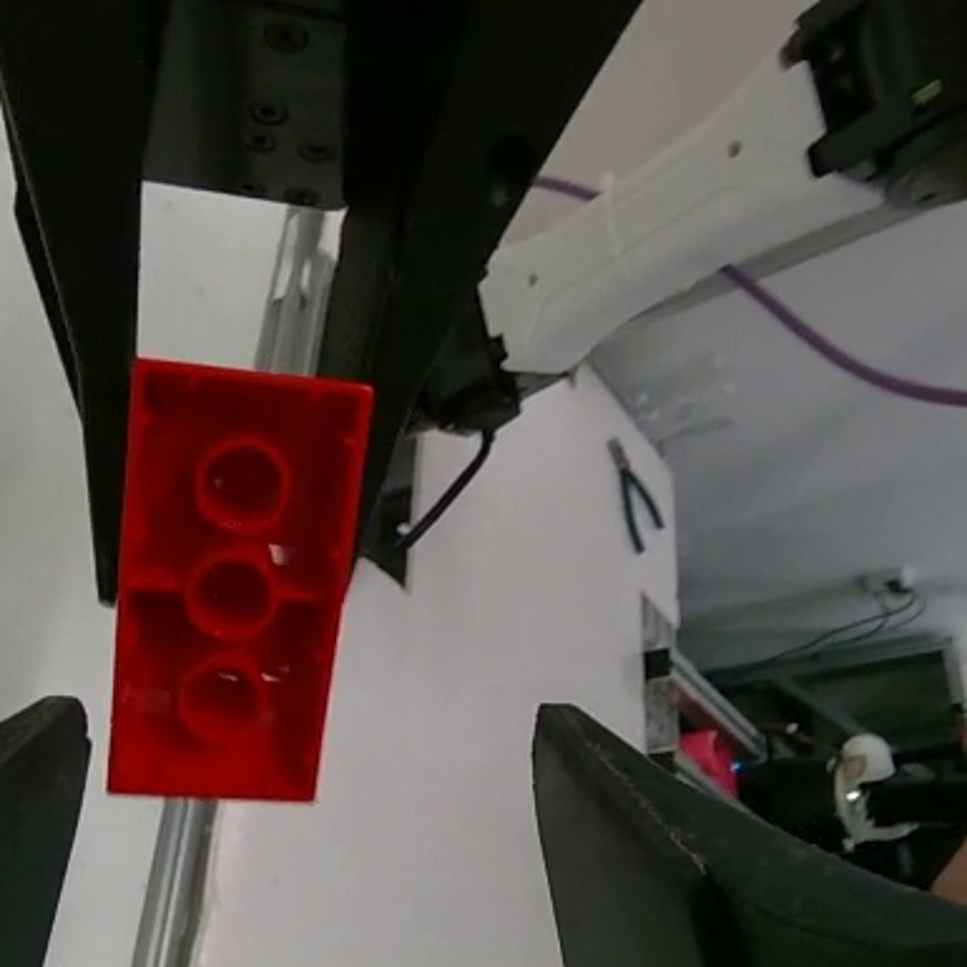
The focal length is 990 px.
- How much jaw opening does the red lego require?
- 3.2 cm
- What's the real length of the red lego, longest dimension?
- 6.3 cm
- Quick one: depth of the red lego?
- 13.8 cm
